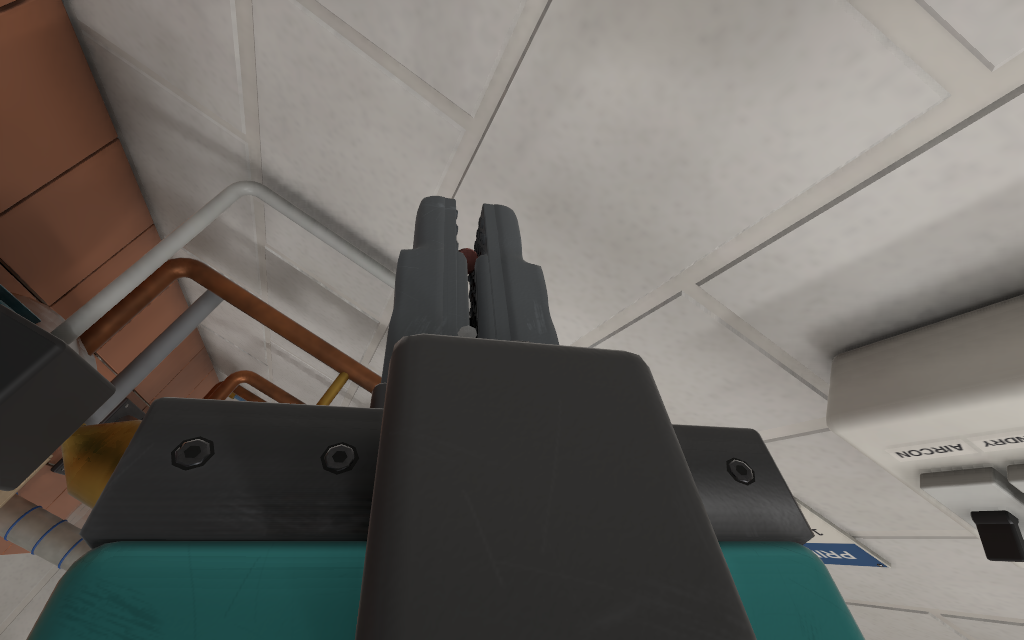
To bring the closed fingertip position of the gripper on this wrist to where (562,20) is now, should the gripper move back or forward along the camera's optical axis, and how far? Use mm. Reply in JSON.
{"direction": "forward", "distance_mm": 126}

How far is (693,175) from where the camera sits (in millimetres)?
319

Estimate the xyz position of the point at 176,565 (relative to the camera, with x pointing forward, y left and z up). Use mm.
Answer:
(52, 36, -26)

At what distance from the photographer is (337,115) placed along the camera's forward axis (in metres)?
0.421

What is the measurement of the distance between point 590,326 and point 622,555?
45.7cm

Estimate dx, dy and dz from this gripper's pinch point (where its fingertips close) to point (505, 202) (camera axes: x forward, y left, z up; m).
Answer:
(0.257, -0.010, 0.073)

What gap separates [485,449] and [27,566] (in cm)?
193.1

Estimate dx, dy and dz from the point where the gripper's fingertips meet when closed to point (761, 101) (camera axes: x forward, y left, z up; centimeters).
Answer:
(11.2, -15.1, 9.3)

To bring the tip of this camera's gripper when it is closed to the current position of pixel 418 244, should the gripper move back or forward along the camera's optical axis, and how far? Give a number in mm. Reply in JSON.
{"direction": "back", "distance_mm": 29}

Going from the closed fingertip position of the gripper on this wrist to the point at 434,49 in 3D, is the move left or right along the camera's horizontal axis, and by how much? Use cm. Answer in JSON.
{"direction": "left", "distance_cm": 3.7}

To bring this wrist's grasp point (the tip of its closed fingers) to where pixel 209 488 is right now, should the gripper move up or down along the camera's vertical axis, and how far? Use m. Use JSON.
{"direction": "down", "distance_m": 0.046}

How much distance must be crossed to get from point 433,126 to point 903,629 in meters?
0.944

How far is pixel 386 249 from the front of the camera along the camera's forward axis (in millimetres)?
551

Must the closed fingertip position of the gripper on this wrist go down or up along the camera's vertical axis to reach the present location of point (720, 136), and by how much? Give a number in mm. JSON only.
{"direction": "up", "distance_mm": 83}

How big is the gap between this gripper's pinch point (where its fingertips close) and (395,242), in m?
0.397

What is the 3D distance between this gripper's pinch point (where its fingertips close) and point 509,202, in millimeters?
265

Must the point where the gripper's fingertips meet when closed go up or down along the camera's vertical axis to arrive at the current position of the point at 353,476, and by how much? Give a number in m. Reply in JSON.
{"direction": "down", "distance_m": 0.046}

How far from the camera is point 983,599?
56.4 centimetres

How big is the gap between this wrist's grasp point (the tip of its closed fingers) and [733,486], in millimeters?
107

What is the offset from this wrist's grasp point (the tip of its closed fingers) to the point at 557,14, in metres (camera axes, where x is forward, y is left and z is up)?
(0.124, -0.041, 0.148)
